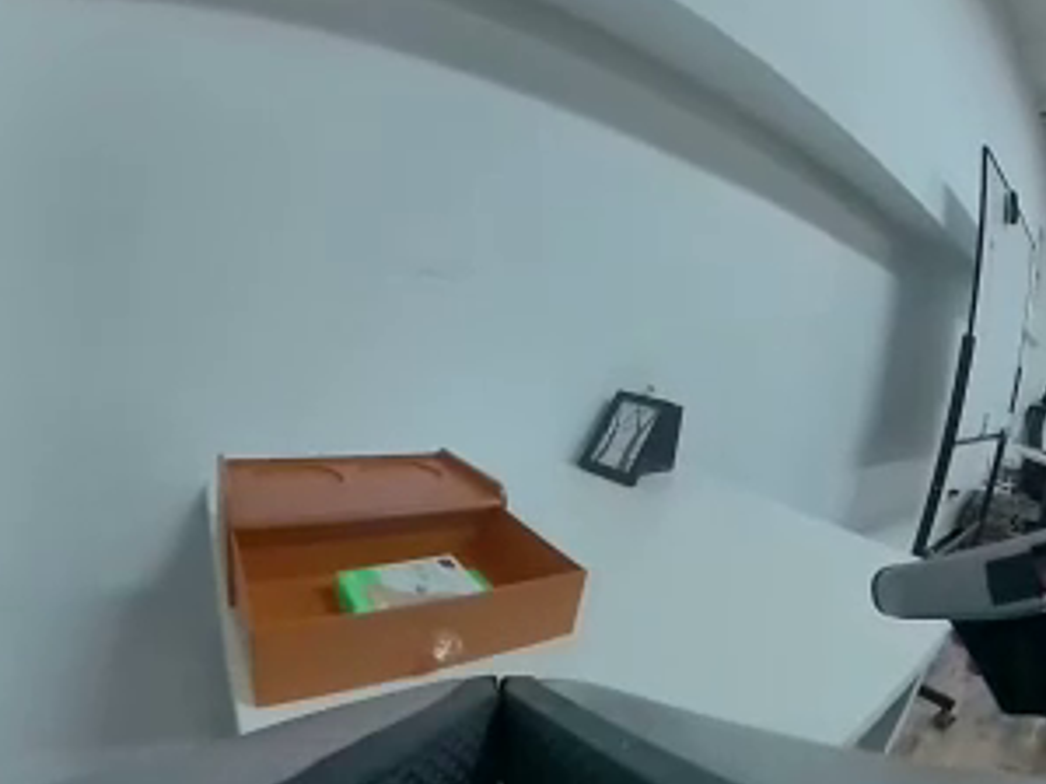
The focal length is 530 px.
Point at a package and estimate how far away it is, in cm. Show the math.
Location: (407, 575)
Edge pixels: (336, 596), (477, 572)
Size in the image = sqrt((477 - 336)**2 + (596 - 572)**2) = 143 px
Actual size ~ 12.8 cm
Distance = focal length * actual size / size in the image = 530 * 12.8 / 143 = 47.4 cm
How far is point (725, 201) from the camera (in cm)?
109.2
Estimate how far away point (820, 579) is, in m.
0.590
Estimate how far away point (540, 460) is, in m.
0.972
